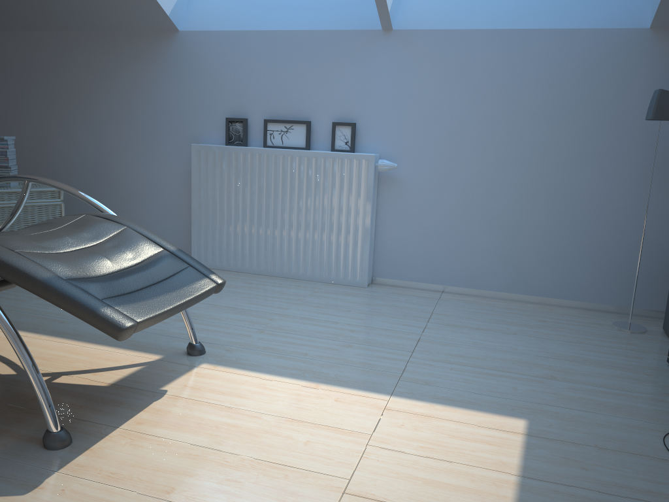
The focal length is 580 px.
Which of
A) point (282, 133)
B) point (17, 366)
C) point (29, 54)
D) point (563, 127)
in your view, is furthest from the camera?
point (29, 54)

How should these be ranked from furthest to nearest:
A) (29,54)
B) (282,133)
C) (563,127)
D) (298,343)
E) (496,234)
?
(29,54) > (282,133) > (496,234) > (563,127) > (298,343)

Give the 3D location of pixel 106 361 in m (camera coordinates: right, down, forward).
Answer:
(-0.88, 0.43, 2.24)

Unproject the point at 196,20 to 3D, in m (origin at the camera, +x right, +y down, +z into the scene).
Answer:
(-0.88, -1.47, 3.70)

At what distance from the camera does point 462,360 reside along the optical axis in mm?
2421

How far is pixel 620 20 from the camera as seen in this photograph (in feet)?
9.82

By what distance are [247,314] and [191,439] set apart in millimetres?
1204

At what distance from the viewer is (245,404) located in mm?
1944

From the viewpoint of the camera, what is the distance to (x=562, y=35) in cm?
306

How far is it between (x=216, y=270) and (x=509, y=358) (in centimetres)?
202

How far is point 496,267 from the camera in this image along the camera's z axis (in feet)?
11.1

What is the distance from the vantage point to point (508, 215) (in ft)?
10.8

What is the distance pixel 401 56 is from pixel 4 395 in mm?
2587

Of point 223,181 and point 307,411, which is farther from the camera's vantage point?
point 223,181

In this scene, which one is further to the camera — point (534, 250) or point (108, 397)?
point (534, 250)

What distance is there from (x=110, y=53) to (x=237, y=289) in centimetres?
189

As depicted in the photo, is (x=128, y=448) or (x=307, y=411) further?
(x=307, y=411)

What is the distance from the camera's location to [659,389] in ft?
7.30

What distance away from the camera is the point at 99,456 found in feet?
5.25

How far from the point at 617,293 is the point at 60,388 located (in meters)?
2.80

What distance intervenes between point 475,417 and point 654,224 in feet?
6.02

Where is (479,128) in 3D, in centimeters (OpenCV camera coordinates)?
(82, -69, 327)

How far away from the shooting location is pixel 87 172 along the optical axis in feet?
13.5
